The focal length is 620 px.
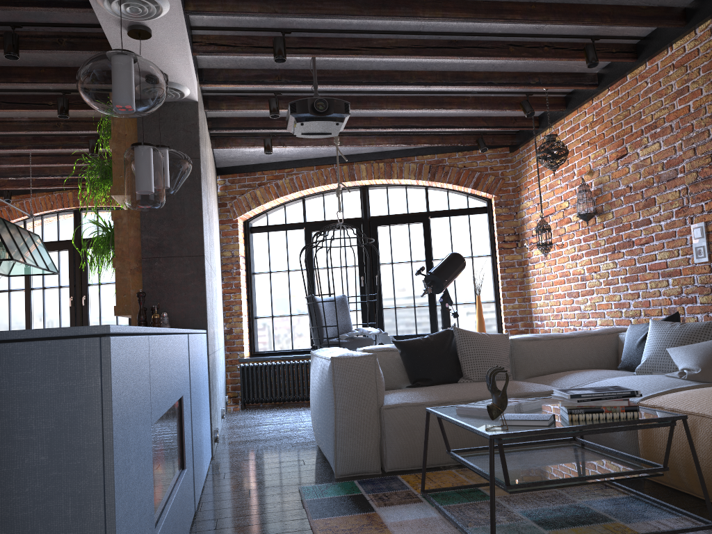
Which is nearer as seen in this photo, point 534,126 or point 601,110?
point 601,110

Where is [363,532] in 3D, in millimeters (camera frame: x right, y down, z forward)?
(28, 1013, 2390)

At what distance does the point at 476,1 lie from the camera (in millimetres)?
3744

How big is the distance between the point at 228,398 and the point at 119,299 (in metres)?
3.03

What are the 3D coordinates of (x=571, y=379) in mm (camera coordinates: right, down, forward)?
(1327, 668, 3802)

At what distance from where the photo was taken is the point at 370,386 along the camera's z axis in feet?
11.0

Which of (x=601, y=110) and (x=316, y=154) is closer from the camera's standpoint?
(x=601, y=110)

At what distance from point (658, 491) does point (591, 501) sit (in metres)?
0.36

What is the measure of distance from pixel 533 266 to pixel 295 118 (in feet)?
10.9

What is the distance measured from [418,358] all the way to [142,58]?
2407 millimetres

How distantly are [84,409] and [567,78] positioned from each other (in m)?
4.73

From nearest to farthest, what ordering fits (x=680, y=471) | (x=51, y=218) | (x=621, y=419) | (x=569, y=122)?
(x=621, y=419) → (x=680, y=471) → (x=569, y=122) → (x=51, y=218)

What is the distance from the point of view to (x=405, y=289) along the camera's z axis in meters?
44.6

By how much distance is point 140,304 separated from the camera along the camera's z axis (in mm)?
3903

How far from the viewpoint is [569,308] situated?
18.7 feet

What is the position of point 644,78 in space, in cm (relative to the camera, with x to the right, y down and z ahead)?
(211, -141, 450)

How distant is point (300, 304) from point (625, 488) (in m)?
42.3

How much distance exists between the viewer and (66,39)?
381 centimetres

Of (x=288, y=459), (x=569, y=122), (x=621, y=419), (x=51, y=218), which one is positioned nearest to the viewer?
(x=621, y=419)

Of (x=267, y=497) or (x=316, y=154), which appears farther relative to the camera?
(x=316, y=154)

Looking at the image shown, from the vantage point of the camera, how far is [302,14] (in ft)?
11.6

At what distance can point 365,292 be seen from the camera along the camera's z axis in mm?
7093

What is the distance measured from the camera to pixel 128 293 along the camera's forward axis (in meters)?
4.20
